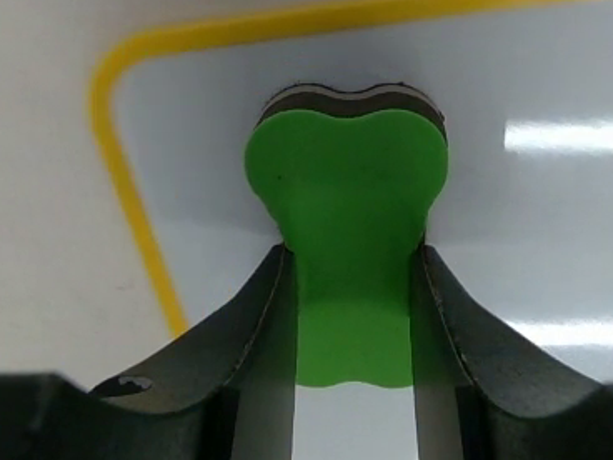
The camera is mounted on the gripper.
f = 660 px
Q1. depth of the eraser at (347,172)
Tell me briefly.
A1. The camera is 0.128 metres from the eraser at (347,172).

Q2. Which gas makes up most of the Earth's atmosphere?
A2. Nitrogen

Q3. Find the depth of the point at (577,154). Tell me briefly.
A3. About 0.139 metres.

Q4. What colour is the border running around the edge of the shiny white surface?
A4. Yellow

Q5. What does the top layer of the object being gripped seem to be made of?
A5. Foam or soft plastic

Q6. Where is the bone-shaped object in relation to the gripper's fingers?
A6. It is between the two gripper fingers.

